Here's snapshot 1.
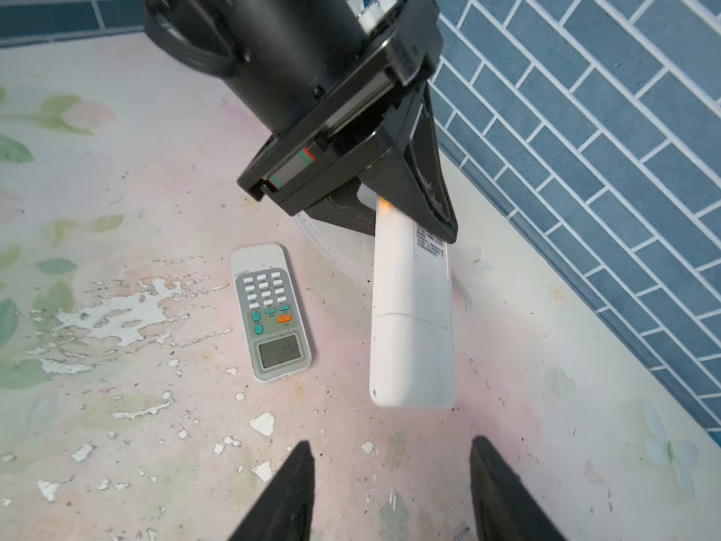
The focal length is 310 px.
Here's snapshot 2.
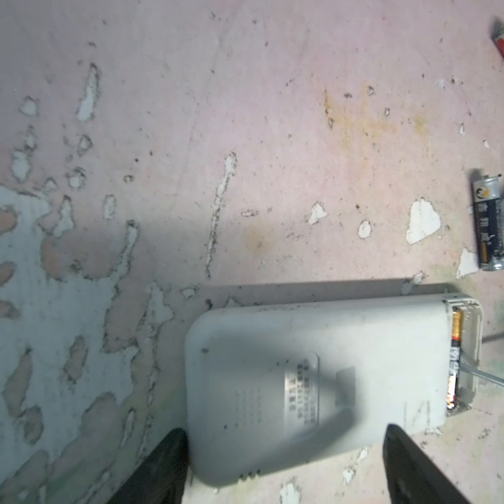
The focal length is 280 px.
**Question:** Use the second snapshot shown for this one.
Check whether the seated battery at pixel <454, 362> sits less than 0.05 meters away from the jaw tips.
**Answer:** No

